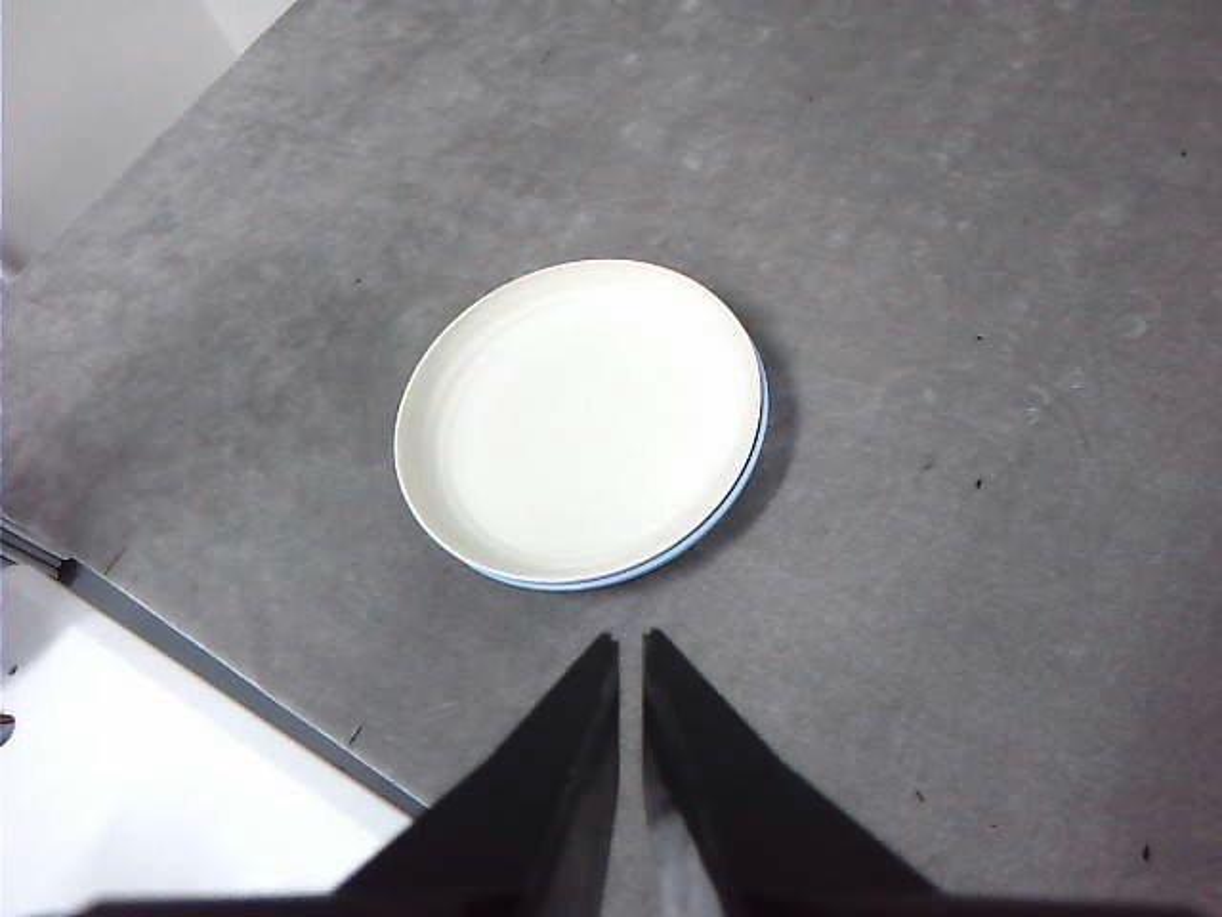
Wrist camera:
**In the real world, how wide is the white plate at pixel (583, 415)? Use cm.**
Approx. 19.8 cm.

